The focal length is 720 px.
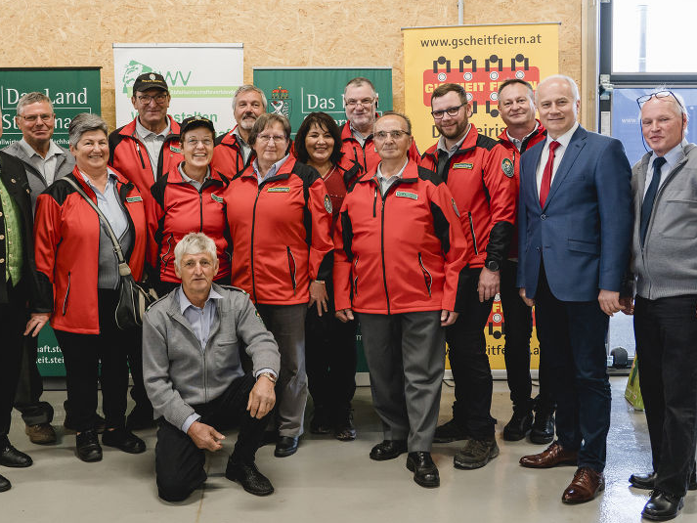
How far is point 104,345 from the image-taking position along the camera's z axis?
3383mm

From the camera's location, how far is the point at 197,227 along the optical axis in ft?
11.1

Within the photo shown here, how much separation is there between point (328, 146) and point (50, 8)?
280 centimetres

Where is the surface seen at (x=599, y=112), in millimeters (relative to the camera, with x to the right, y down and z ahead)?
(1902, -1125, 5540)

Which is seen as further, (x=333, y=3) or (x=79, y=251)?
(x=333, y=3)

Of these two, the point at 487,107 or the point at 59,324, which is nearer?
the point at 59,324

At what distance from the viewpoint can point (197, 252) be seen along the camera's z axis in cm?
297

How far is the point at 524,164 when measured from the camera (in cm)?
324

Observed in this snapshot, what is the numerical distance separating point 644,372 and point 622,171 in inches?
31.8

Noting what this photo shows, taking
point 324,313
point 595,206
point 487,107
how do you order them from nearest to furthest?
point 595,206, point 324,313, point 487,107

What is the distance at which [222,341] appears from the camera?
3.08 meters

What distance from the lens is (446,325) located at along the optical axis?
3.22m

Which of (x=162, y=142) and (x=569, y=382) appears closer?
(x=569, y=382)

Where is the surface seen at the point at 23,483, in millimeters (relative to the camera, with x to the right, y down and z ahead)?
(-1422, 972, 3095)

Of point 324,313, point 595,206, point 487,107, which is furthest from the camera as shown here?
point 487,107

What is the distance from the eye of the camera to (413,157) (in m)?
3.36

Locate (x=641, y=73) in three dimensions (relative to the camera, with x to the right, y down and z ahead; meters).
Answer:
(2.24, -1.43, 5.61)

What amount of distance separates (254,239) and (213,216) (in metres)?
0.24

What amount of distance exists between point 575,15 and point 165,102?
3.15 metres

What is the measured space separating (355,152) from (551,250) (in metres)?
1.32

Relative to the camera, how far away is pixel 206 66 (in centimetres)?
497

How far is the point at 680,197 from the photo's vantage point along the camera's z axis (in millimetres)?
2714

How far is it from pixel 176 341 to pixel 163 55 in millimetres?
2657
